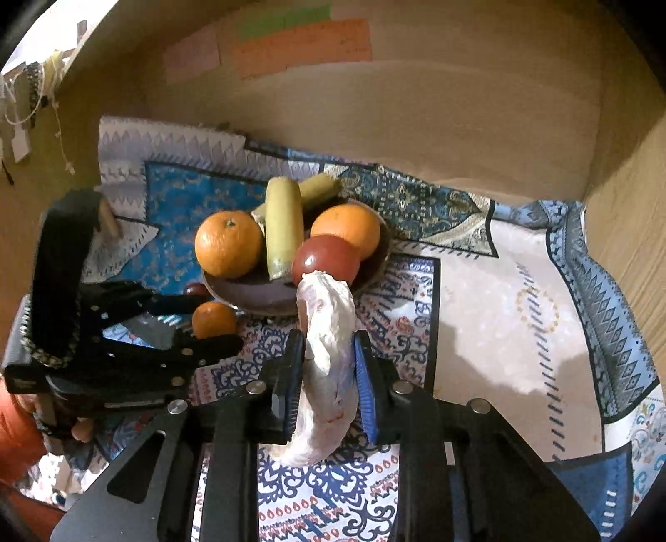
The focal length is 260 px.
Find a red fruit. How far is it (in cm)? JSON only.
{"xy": [329, 254], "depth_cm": 17.6}
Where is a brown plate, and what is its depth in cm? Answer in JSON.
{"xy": [253, 294], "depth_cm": 22.1}
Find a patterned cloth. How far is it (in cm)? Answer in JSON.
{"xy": [491, 299], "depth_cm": 19.6}
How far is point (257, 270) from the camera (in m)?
0.242
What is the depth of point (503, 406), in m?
0.125
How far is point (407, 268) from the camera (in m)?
0.236
